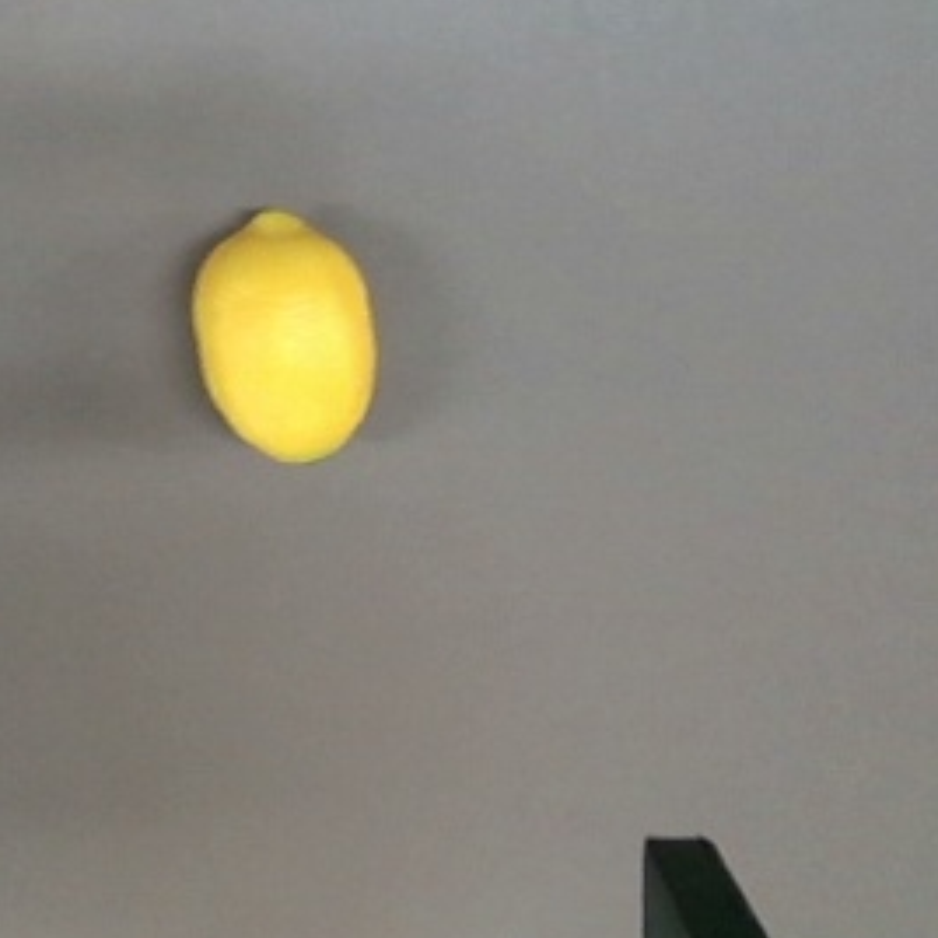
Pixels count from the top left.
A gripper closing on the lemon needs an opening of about 6.0 centimetres.
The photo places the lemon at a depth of 46.2 centimetres.
